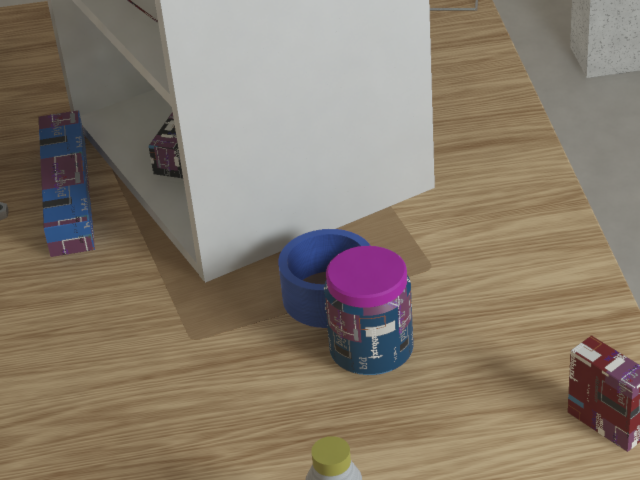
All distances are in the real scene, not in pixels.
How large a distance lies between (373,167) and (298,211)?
92 millimetres

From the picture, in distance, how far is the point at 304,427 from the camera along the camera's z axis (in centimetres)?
132.6

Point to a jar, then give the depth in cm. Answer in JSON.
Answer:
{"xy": [368, 310], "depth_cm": 131.8}

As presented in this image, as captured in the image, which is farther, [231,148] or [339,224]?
[339,224]

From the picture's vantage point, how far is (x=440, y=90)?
1.733 meters

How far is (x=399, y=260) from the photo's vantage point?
134.3 centimetres

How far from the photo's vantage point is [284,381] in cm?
137.3

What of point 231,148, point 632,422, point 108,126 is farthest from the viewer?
point 108,126

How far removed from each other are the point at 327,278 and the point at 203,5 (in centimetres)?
26.7

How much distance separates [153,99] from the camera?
1736 millimetres

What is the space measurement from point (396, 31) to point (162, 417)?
435 millimetres

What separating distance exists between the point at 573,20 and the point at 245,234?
5.584 feet

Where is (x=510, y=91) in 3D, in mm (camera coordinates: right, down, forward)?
(221, -172, 1721)

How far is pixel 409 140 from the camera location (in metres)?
1.531

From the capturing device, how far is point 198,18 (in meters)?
1.320

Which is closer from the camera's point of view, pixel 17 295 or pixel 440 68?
pixel 17 295

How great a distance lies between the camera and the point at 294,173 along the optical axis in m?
1.475

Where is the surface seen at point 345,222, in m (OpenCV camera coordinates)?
(0.027, -0.018, 1.547)
